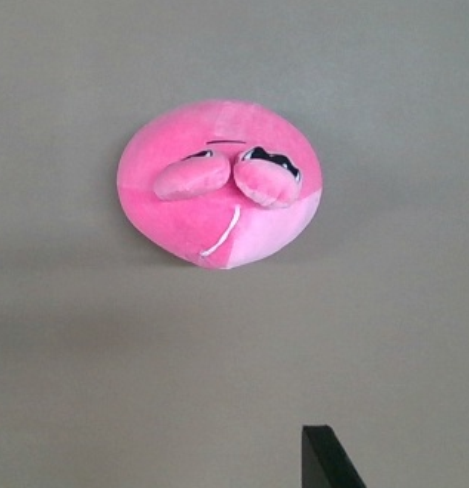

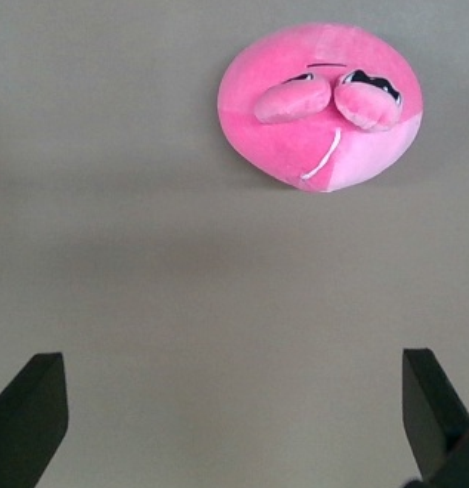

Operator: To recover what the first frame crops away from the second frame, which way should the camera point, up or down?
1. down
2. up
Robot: 1
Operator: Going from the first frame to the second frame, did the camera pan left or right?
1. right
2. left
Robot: 2
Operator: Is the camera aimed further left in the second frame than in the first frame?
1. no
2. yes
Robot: 2
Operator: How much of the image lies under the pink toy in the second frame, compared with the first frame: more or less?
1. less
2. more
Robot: 2
